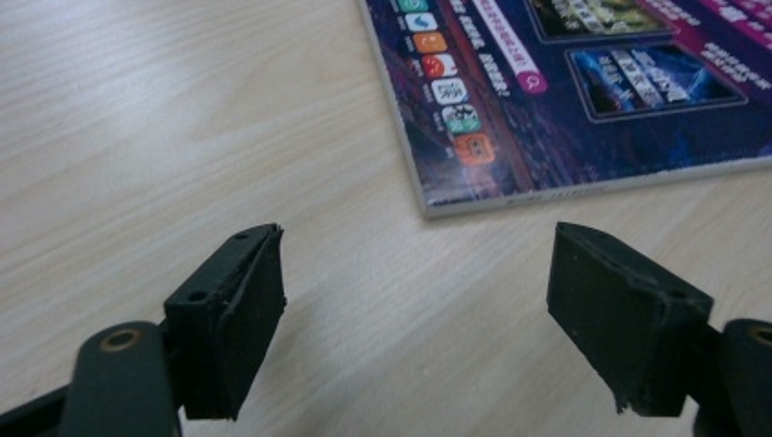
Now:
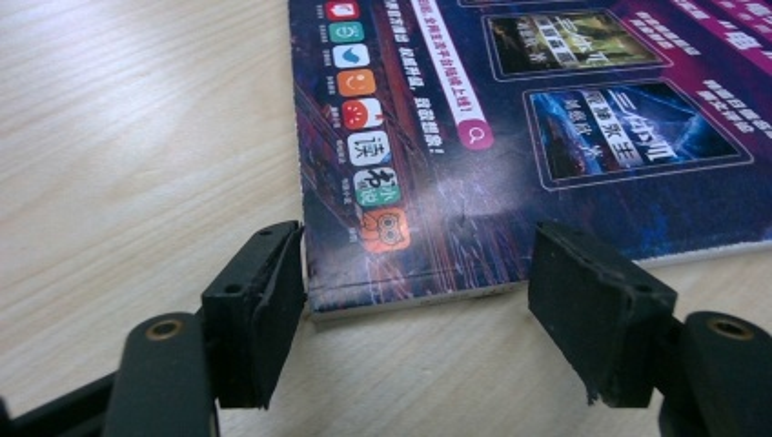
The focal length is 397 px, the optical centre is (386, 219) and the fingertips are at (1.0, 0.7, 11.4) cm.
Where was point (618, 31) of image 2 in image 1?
[634, 6]
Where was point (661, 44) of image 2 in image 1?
[669, 16]
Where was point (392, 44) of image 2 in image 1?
[453, 14]
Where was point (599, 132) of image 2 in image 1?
[628, 80]
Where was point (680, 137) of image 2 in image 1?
[691, 84]
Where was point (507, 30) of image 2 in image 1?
[544, 3]
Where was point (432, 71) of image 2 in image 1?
[489, 35]
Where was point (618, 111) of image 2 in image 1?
[640, 66]
